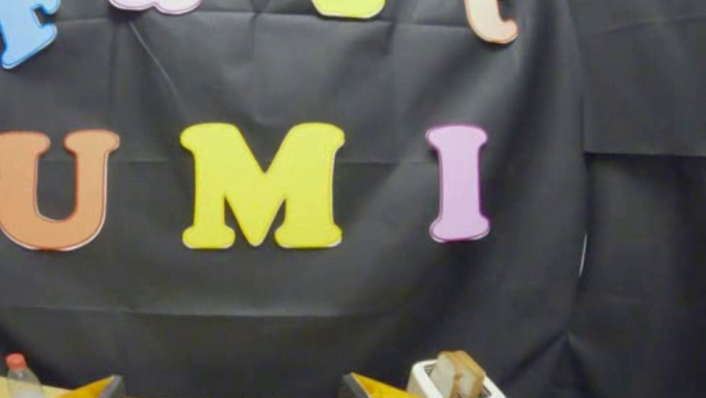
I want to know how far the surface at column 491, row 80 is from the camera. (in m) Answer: 1.024 m.
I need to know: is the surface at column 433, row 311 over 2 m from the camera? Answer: No.
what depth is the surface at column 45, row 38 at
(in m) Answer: 0.716 m.
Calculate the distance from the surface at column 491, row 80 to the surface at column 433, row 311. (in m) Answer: 0.674 m.
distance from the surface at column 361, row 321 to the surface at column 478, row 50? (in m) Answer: 0.828 m.
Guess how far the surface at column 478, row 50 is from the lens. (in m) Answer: 1.028 m.
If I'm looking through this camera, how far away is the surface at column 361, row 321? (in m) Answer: 0.939 m.
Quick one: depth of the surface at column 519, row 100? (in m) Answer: 1.027 m.
